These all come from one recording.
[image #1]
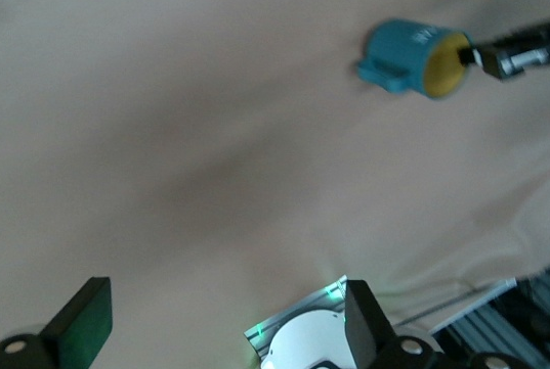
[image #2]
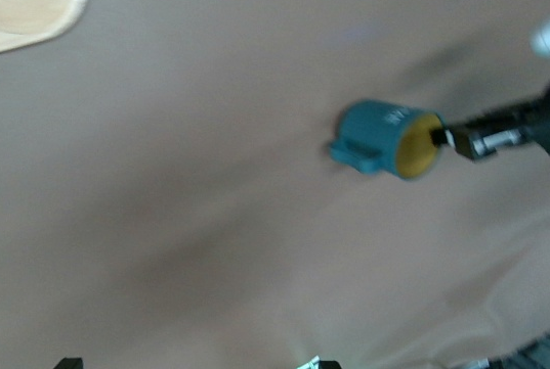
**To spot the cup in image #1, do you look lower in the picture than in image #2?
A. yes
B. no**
B. no

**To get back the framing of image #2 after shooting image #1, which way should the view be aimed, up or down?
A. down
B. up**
B. up

